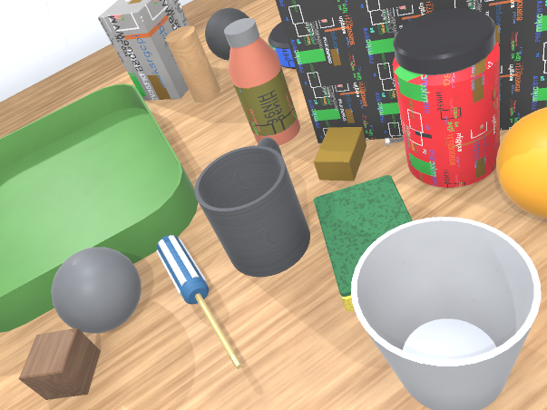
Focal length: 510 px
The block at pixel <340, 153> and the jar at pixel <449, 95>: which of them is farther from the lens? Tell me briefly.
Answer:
Farther: the block
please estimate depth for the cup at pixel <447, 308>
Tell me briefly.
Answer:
Roughly 0.323 meters from the viewpoint.
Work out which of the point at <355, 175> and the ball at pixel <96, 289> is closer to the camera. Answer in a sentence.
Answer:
The closer one is the ball at pixel <96, 289>.
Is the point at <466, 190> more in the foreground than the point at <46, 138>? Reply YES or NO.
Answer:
YES.
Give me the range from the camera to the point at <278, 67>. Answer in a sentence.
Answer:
I'd say 0.478 meters.
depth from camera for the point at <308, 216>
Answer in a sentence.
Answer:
That's 0.437 meters.
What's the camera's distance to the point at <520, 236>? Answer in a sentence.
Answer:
The point at <520, 236> sits about 0.360 meters away.
